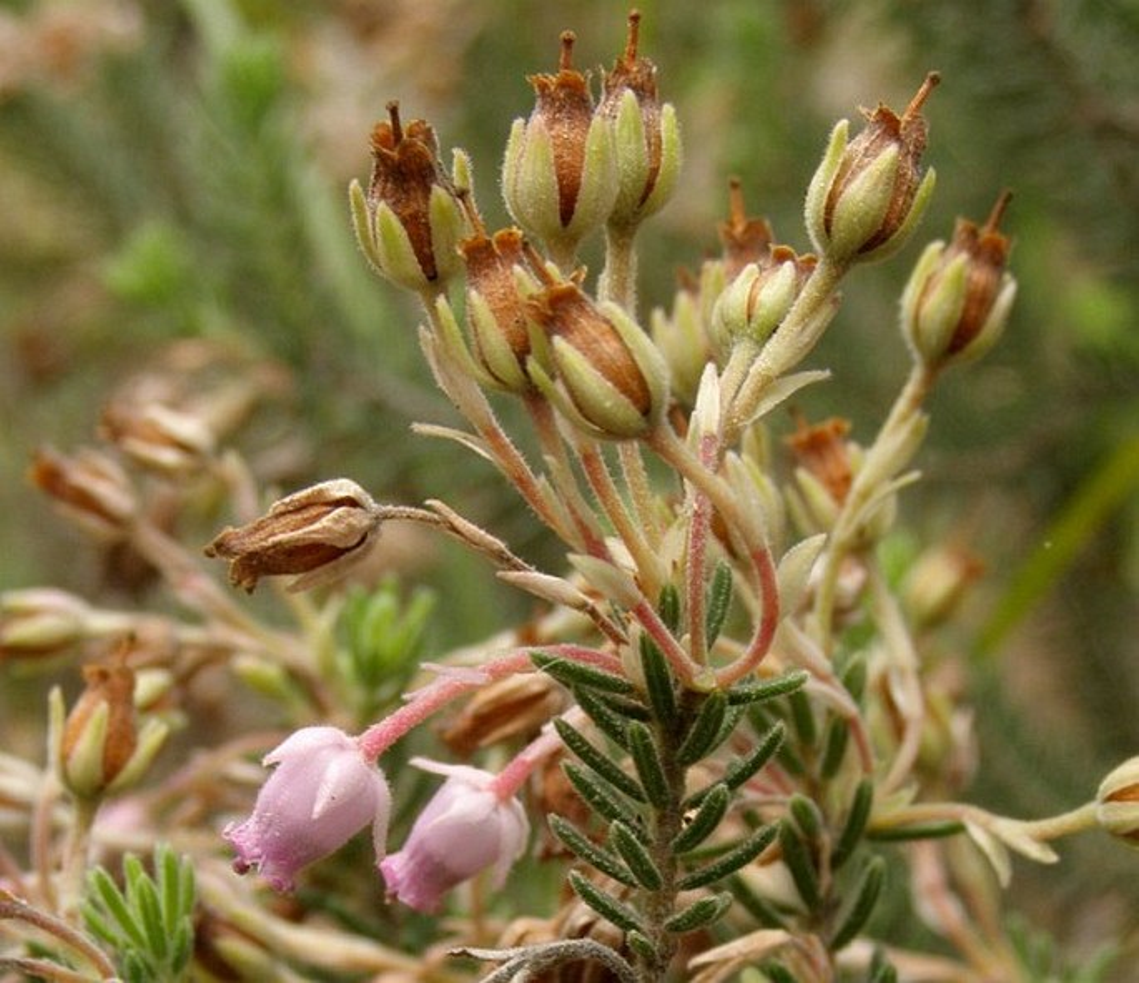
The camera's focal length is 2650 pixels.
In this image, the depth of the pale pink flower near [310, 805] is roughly 97 mm.
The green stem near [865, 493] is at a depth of 113 mm.
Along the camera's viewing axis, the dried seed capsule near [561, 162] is 103 mm out.
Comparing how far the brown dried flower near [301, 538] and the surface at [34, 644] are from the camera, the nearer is the brown dried flower near [301, 538].
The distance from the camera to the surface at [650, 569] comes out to 98 mm.
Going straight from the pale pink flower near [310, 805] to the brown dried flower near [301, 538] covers 10 mm.
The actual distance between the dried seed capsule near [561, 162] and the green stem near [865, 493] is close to 21 mm.
